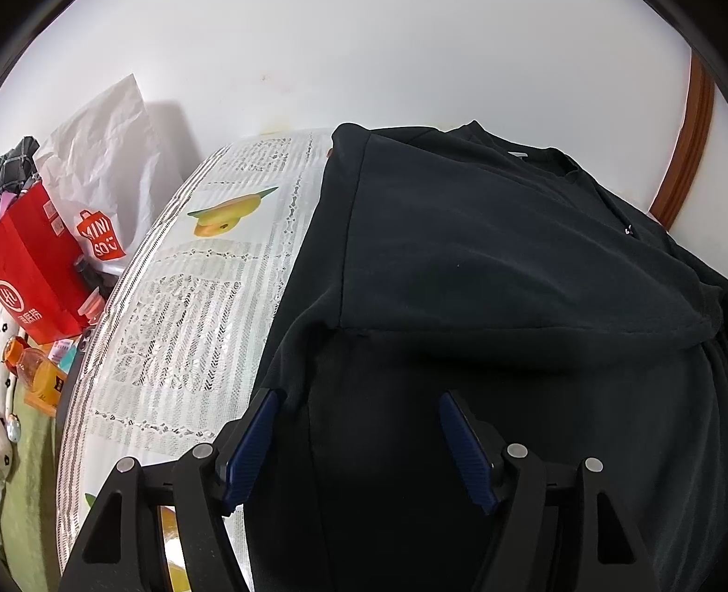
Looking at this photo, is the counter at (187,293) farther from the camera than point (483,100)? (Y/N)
N.
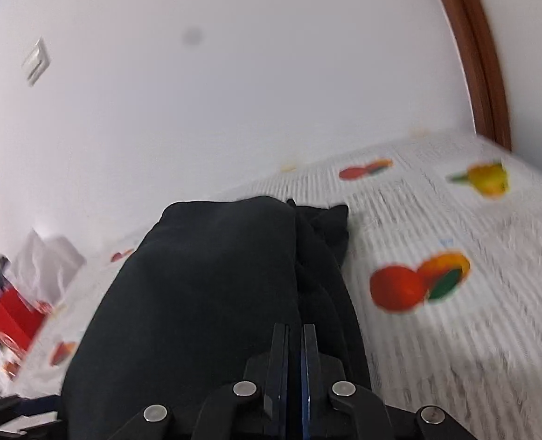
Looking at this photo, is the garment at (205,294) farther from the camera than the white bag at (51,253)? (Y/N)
N.
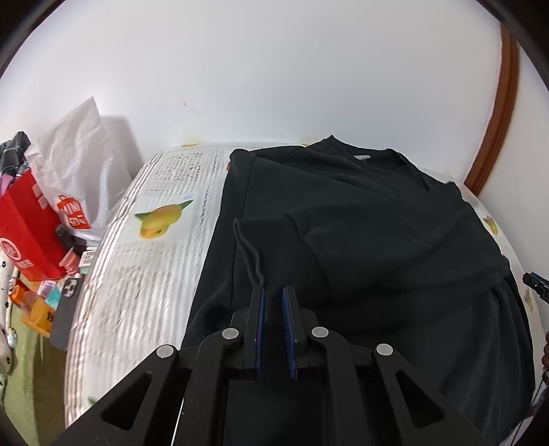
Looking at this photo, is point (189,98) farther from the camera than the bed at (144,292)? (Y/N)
Y.
